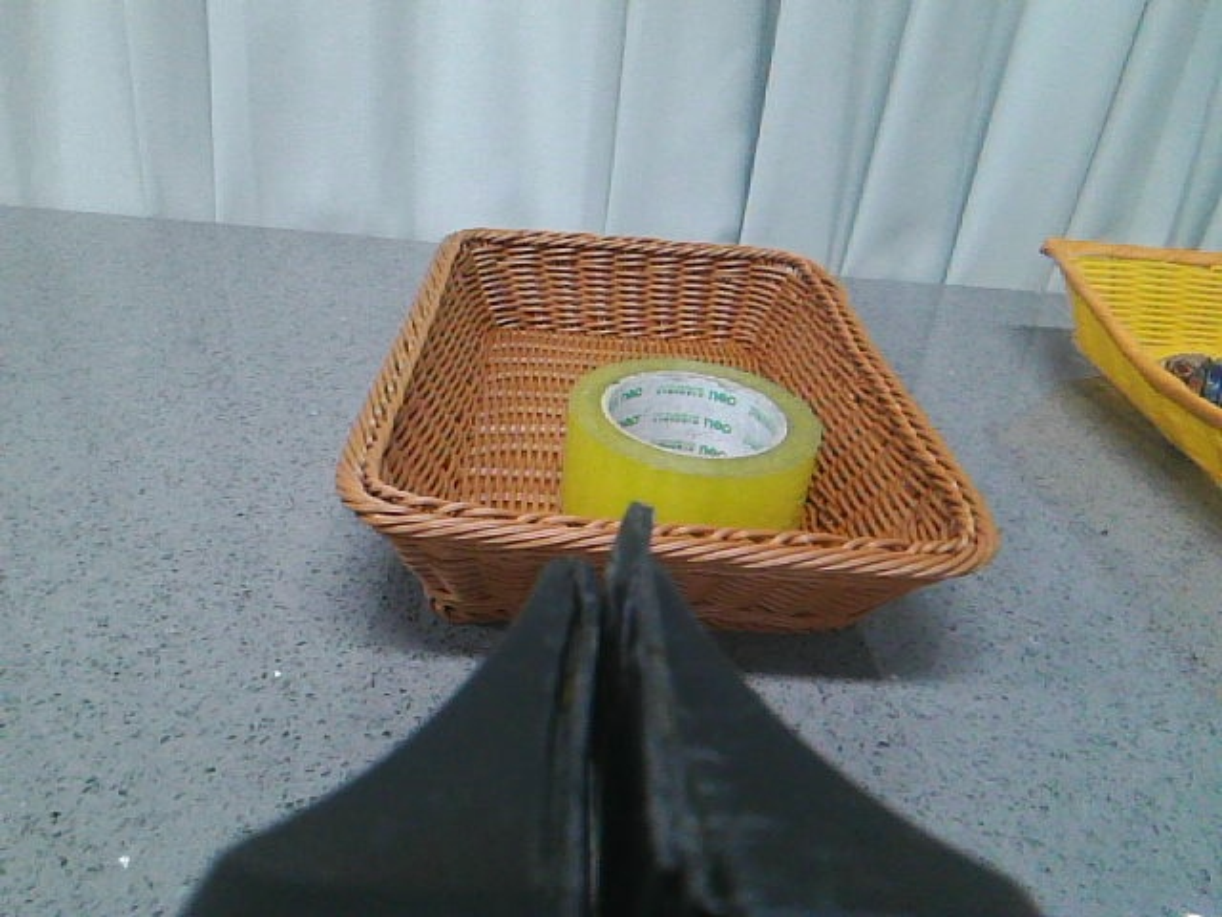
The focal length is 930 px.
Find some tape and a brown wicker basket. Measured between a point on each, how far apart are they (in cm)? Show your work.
Tape: at (631, 449), depth ≈ 37.4 cm
Brown wicker basket: at (447, 463), depth ≈ 43.9 cm
Gap in the image plane ≈ 8.5 cm
Depth gap = 43.9 − 37.4 = 6.5 cm
Distance = √(gap in the image plane² + depth gap²) = √(8.5² + 6.5²) = 10.7 cm
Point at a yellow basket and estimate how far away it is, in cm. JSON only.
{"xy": [1148, 304], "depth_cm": 68.9}
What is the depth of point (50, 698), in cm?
31.5
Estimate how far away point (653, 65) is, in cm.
72.3
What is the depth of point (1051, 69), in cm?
74.4
